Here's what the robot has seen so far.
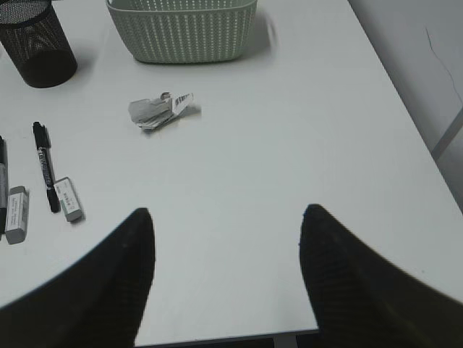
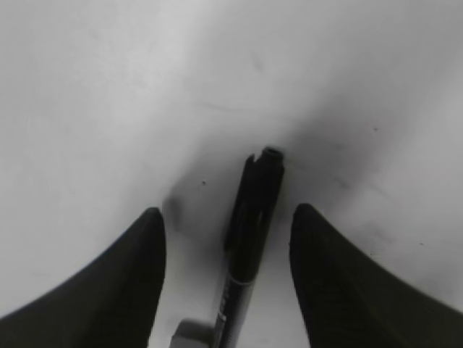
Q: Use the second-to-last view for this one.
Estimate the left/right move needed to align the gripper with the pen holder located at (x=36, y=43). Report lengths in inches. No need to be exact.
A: 9 inches to the left
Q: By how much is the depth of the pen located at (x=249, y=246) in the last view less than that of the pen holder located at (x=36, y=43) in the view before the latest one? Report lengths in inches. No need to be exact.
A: 12 inches
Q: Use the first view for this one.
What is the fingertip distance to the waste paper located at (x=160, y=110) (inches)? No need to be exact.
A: about 13 inches
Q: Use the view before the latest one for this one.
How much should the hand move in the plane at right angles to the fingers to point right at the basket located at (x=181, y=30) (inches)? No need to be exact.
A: 2 inches to the left; 2 inches up
